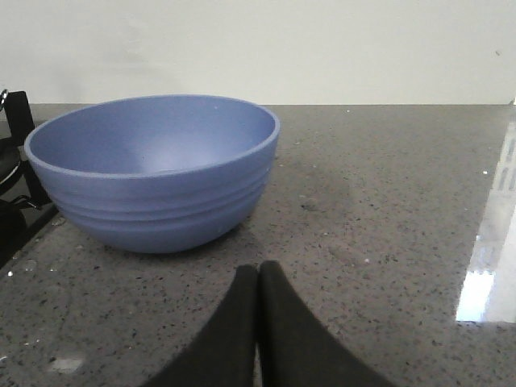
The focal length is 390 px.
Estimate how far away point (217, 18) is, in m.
0.528
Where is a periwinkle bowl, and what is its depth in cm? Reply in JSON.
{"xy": [187, 159], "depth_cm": 32.0}
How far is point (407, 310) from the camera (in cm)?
20.4
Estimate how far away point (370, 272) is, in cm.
23.1
